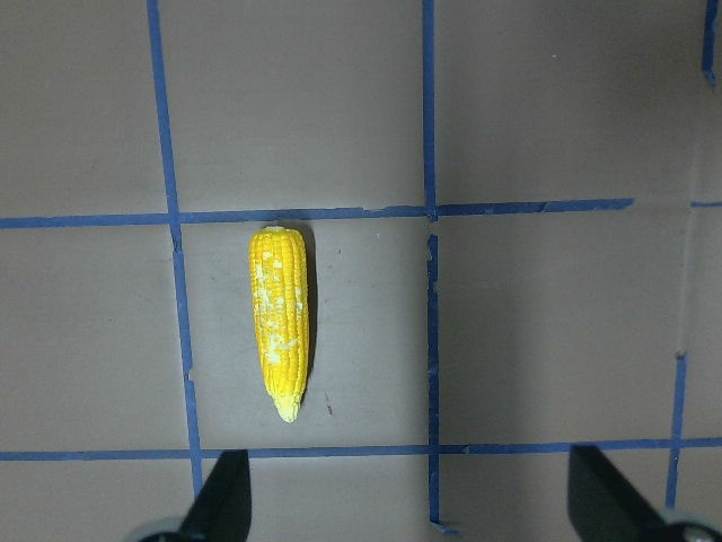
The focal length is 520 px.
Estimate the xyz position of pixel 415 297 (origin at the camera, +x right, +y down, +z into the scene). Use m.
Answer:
(0.049, 0.023, 0.491)

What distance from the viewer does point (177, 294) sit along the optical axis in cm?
49.4

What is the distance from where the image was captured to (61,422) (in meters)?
0.518

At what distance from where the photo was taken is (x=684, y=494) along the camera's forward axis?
52.4 cm

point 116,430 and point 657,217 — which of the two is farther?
point 116,430

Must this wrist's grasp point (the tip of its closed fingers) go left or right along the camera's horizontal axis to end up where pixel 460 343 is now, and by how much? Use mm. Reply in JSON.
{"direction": "right", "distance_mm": 80}

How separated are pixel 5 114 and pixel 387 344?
1.326 feet

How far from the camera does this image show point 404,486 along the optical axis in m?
0.526

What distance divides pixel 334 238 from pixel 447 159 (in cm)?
12.4

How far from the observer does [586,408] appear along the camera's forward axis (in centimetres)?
50.8

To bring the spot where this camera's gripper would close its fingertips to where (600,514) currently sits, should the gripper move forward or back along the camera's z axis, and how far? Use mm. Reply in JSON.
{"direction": "back", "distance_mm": 36}

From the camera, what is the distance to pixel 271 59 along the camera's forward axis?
0.454 meters

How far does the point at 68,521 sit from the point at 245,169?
1.334 feet

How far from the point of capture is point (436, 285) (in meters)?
0.489

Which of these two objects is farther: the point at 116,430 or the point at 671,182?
the point at 116,430

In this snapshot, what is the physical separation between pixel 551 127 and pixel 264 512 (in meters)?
0.463

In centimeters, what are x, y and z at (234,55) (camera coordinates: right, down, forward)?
(-11.3, -18.9, 45.4)

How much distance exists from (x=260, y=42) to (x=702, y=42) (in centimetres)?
38.1

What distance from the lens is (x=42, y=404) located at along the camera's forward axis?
0.515 meters

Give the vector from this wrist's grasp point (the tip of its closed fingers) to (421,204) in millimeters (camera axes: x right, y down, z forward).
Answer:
(40, -119, 315)

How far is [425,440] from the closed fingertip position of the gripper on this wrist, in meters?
0.376

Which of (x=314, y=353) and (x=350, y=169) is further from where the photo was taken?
(x=314, y=353)

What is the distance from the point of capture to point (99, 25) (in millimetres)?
451

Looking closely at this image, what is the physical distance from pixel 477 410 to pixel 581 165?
0.815ft

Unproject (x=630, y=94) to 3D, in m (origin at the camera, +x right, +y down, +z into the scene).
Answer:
(0.232, -0.156, 0.456)
